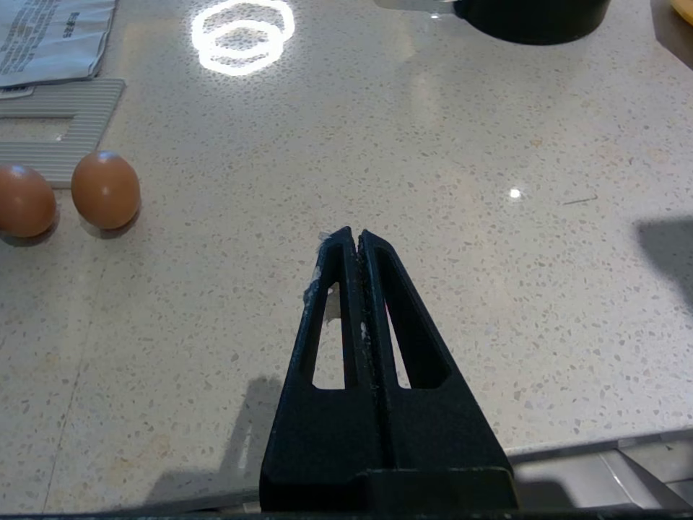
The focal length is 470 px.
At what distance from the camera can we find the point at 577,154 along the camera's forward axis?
1.160ft

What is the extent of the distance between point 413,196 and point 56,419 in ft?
0.87

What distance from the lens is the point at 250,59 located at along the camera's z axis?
42.3cm

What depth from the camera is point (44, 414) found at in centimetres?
25.0

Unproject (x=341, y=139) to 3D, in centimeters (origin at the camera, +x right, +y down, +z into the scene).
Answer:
(-0.4, -9.4, 36.5)

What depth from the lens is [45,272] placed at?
0.993ft

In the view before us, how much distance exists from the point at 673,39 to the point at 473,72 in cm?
18.5

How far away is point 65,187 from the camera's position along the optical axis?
1.135 feet

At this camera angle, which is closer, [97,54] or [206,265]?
[206,265]

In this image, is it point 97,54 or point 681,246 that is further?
point 97,54

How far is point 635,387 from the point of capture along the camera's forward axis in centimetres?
26.1

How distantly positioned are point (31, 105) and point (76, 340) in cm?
25.1

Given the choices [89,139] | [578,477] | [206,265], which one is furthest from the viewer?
[89,139]

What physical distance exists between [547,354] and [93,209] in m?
0.30

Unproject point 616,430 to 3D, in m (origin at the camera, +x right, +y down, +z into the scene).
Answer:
(0.140, 0.089, 0.249)

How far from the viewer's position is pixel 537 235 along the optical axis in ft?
1.04

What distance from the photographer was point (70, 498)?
8.89 inches

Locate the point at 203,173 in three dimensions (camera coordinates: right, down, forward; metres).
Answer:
(-0.109, -0.066, 0.348)

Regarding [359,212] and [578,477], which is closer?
[578,477]

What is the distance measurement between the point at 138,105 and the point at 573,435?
40.2cm

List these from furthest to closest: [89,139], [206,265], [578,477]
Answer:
[89,139], [206,265], [578,477]

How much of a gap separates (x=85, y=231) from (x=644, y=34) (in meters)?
0.50

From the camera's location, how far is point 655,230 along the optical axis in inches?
12.49
